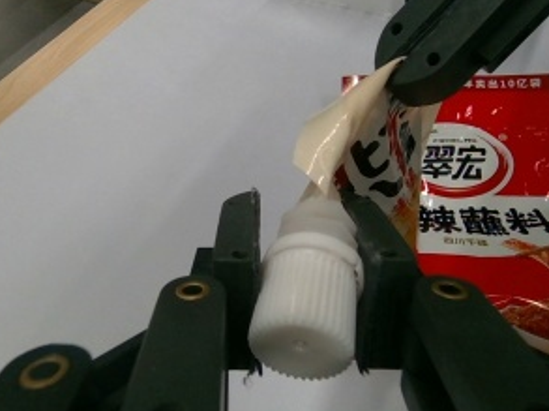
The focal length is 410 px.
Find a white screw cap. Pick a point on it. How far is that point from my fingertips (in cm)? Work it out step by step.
Where the fingertips would meet: at (288, 229), depth ≈ 11.4 cm
White screw cap: at (300, 336), depth ≈ 7.4 cm
Ahead = object depth − fingertip depth = 7.4 − 11.4 = -4.0 cm
Right of the fingertips ≈ -0.1 cm
Down from the fingertips ≈ 1.7 cm
Straight-line distance = √(ahead² + right² + down²) = √((-4.0)² + (-0.1)² + 1.7²) = 4.3 cm
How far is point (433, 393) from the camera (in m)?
0.067
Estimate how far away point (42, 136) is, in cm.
36.7
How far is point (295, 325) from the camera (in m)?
0.073
